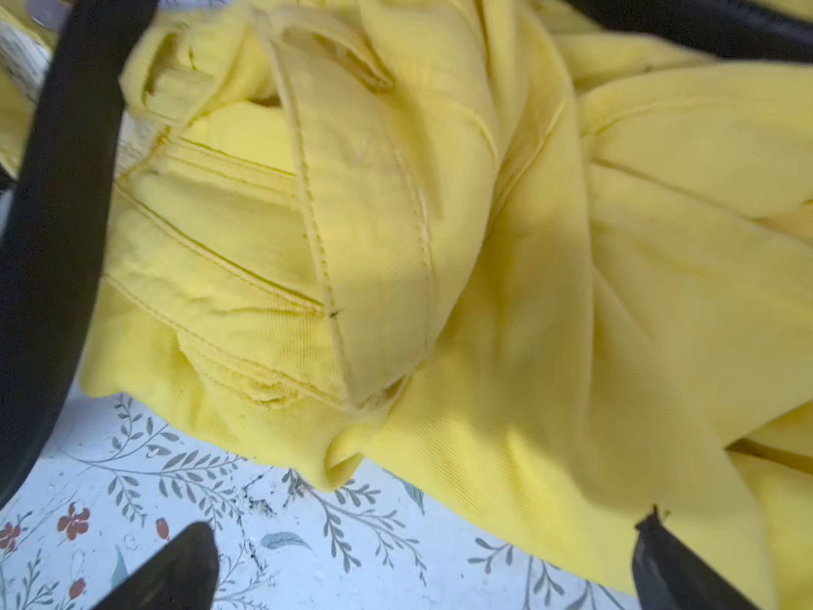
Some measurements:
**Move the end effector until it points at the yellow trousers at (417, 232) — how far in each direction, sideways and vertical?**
Left by 0.004 meters, up by 0.049 meters

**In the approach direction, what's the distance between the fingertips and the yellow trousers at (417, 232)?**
Around 0.063 meters

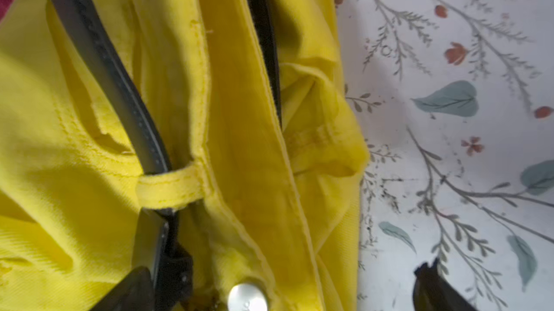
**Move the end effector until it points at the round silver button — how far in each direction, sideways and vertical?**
Left by 0.015 meters, down by 0.020 meters

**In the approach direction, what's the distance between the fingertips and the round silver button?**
Around 0.007 meters

